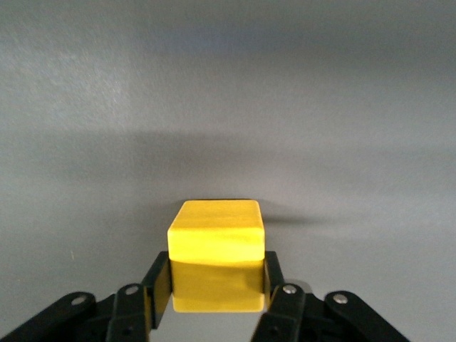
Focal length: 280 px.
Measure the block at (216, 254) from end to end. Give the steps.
Actual span ≈ 6.8 cm
Opposite edges: (214, 200), (219, 312)
Apparent span = √((219 − 214)² + (312 − 200)²) = 112 px
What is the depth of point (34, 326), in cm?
9.4
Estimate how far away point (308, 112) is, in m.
0.180
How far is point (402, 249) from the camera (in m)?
0.201
